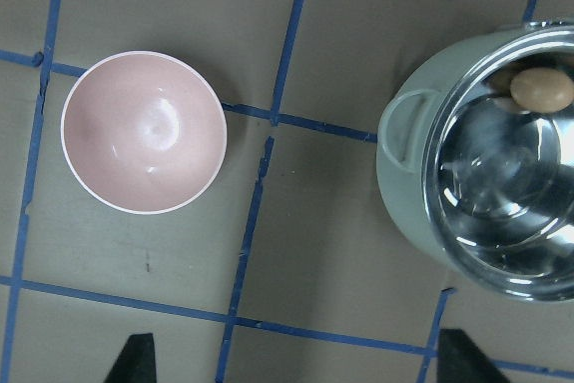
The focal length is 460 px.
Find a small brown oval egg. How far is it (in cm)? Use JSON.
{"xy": [541, 90], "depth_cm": 41.5}
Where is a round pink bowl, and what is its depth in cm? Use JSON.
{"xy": [145, 135], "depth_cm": 48.9}
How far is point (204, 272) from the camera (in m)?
0.53
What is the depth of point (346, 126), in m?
0.50
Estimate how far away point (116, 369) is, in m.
0.12
